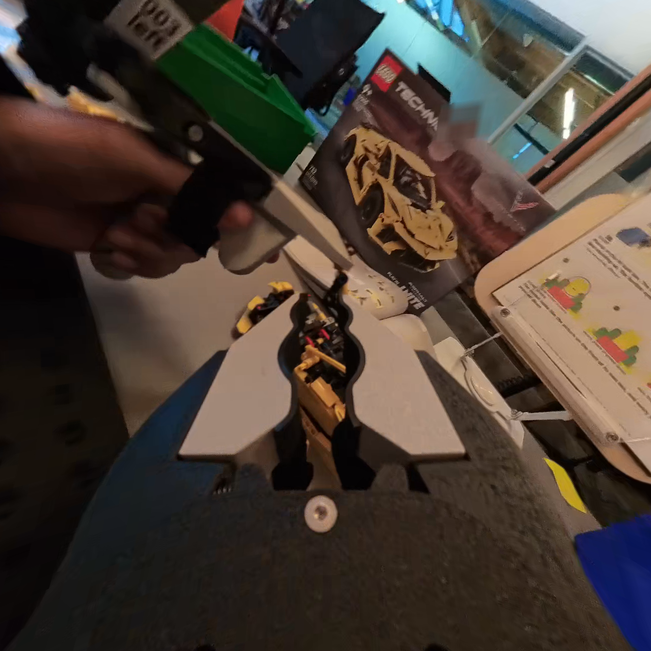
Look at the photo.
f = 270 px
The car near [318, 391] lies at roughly 221 millimeters from the camera.
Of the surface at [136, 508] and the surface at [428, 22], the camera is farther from the surface at [428, 22].
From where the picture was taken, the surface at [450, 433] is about 68 millimeters away.
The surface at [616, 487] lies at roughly 2347 millimeters from the camera.
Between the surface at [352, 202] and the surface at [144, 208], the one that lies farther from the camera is the surface at [352, 202].
